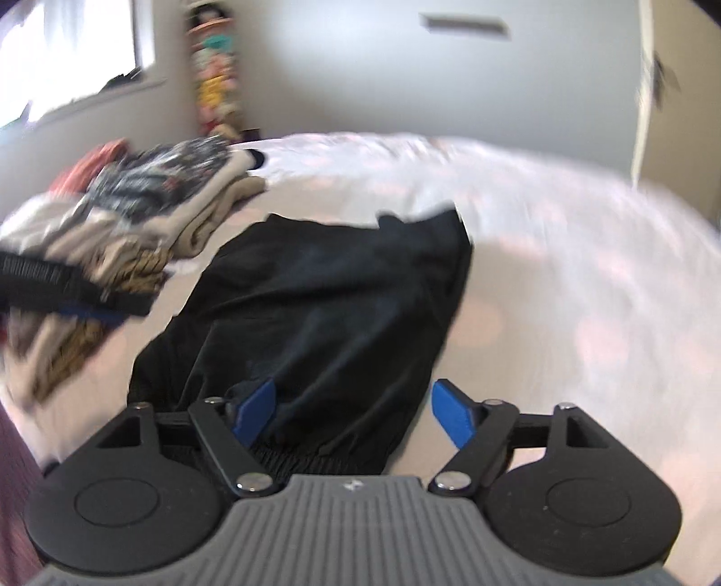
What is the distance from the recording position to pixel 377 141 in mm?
971

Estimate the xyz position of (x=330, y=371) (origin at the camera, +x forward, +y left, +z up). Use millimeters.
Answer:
(232, 17, -48)

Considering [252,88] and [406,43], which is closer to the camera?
[406,43]

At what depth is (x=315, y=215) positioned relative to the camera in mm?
543

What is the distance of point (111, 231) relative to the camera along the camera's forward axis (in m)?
0.37

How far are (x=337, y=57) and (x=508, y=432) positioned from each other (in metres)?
2.02

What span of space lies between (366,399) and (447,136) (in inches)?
69.33

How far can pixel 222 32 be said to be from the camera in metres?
1.45

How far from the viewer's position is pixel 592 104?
118.9cm

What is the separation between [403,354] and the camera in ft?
0.84

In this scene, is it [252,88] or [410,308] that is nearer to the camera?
[410,308]

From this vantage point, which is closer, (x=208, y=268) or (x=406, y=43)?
(x=208, y=268)

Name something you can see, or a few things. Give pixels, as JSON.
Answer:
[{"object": "window", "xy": [67, 54]}]

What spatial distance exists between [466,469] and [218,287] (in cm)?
35.4

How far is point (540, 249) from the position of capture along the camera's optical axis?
43.0cm

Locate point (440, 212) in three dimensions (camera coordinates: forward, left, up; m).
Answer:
(0.413, -0.109, 0.115)

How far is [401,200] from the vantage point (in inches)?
22.77

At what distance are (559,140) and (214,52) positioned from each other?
80.50 inches
